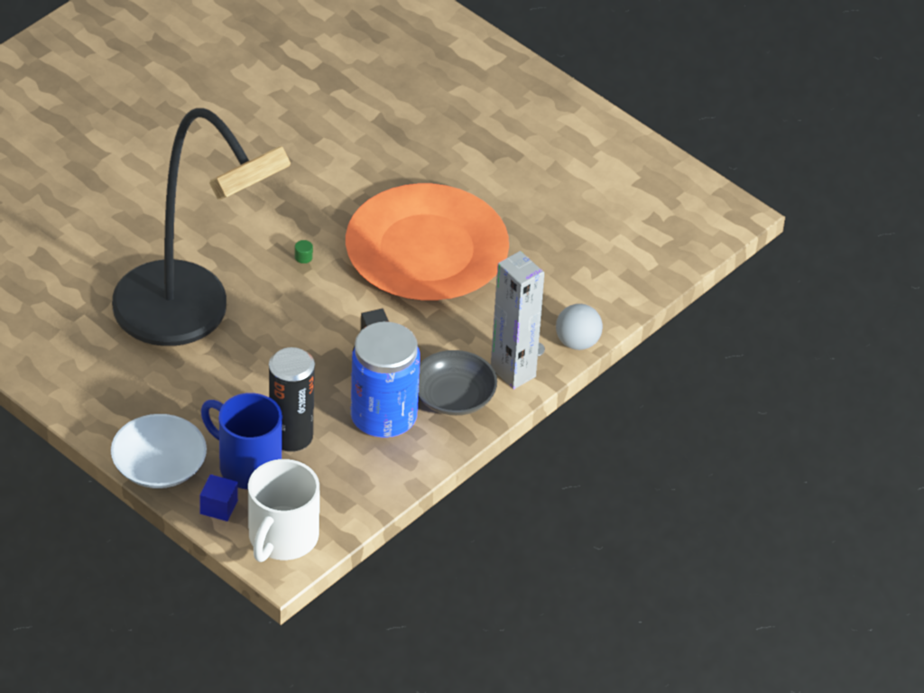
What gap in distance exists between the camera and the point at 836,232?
220.90 inches

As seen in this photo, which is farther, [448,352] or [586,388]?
[586,388]

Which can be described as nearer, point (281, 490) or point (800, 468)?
point (281, 490)

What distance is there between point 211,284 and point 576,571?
0.903m

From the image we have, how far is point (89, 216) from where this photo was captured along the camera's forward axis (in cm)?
456.3

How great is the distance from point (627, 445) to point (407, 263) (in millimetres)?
866

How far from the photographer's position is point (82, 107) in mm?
4697

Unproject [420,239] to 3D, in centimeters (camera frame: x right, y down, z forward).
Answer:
(-5.3, -13.4, 455.3)

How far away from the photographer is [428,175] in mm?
4637

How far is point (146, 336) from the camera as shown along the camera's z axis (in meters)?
4.406

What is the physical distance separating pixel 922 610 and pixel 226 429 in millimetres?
1316

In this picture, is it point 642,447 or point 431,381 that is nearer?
point 431,381

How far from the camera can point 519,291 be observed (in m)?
4.268

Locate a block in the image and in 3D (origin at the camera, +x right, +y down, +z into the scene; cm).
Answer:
(218, 497), at (-28.3, 17.6, 421.0)

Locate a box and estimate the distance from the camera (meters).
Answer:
(517, 319), 4.302 meters

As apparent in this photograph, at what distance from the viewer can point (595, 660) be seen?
5020 mm

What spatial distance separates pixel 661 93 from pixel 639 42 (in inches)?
4.84

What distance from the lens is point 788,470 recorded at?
5.272m

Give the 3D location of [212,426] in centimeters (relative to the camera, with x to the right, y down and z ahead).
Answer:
(-29.6, 9.5, 428.8)
